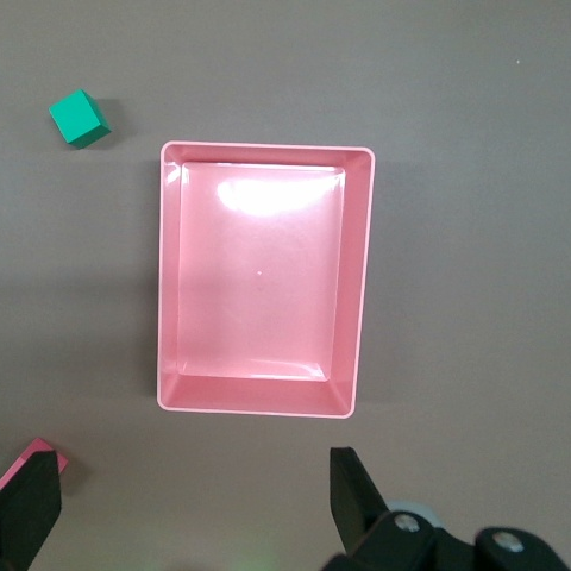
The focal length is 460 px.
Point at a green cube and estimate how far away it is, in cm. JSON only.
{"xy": [81, 121], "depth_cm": 55.9}
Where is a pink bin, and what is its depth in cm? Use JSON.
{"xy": [265, 223], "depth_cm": 62.3}
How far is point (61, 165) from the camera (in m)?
0.621
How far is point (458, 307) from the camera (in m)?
0.630
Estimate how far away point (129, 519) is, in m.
0.703
